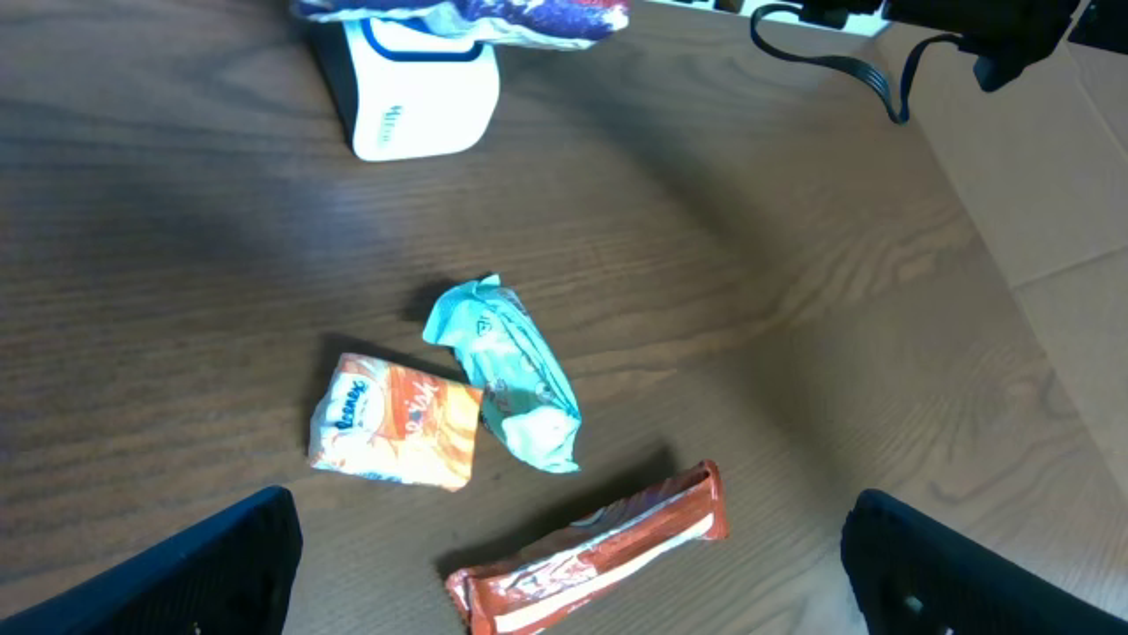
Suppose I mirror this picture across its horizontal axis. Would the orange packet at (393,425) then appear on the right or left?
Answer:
left
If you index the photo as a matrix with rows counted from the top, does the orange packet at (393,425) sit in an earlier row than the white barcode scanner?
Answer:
no
